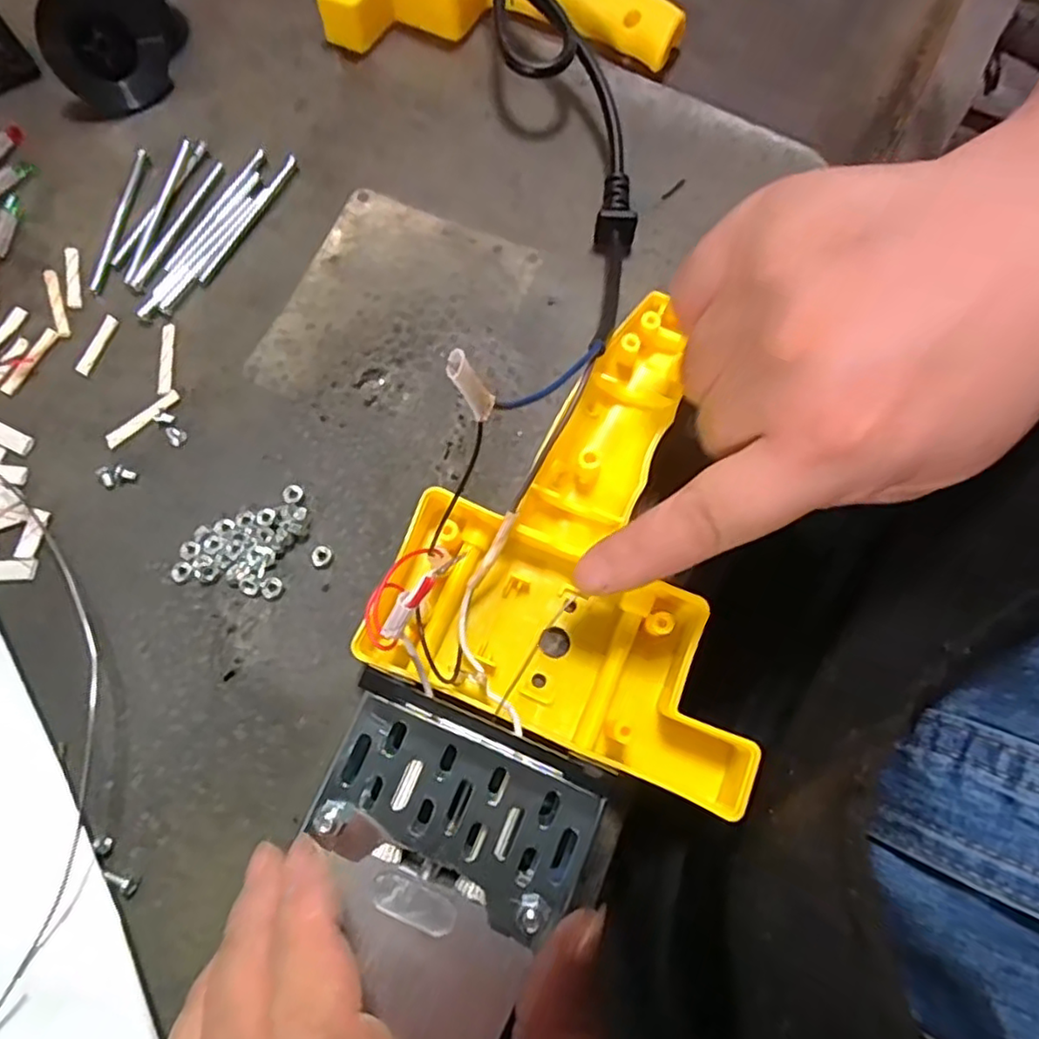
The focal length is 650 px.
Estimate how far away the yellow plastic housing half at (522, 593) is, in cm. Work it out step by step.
Edge pixels: (655, 290), (655, 786)
Actual size ≈ 16.6 cm
Size in the image = 786 - 290 = 496 px
Depth = focal length · actual size / size in the image = 650 · 16.6 / 496 = 21.8 cm
